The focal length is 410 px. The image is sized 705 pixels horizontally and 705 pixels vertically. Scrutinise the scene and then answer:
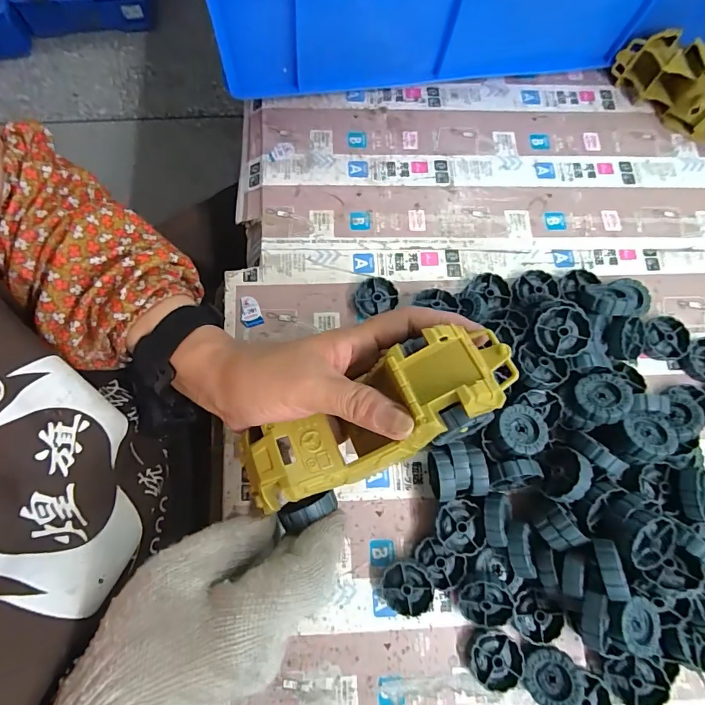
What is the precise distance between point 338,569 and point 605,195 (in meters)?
0.436

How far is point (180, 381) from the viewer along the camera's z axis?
0.264m

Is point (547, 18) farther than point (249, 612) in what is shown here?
Yes

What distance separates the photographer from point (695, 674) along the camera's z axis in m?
0.339

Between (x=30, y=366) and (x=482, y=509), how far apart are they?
320mm

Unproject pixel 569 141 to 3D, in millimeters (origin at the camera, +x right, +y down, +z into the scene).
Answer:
(225, -221, 452)

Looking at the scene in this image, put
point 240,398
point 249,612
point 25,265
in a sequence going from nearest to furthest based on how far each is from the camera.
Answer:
point 249,612 → point 240,398 → point 25,265

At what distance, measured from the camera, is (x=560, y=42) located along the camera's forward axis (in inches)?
17.69

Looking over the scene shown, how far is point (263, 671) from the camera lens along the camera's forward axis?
200 millimetres

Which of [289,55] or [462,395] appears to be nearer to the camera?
[462,395]

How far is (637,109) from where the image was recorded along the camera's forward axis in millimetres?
474

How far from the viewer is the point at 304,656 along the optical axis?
31.1cm

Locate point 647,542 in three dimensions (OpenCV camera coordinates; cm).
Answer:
(20.4, 13.3, 30.4)

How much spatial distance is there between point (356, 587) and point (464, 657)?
95 millimetres

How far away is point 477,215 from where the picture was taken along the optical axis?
0.415 meters

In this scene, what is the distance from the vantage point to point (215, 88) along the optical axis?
52.38 inches

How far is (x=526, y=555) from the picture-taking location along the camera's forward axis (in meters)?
0.312

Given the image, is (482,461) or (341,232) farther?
(341,232)

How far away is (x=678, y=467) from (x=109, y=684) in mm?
412

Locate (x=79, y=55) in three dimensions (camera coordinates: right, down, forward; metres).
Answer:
(-0.944, -1.019, 1.355)

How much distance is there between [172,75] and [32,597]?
1.636 m

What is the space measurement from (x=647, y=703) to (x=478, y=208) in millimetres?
417

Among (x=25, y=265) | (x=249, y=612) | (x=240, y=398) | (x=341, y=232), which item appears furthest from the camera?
(x=341, y=232)
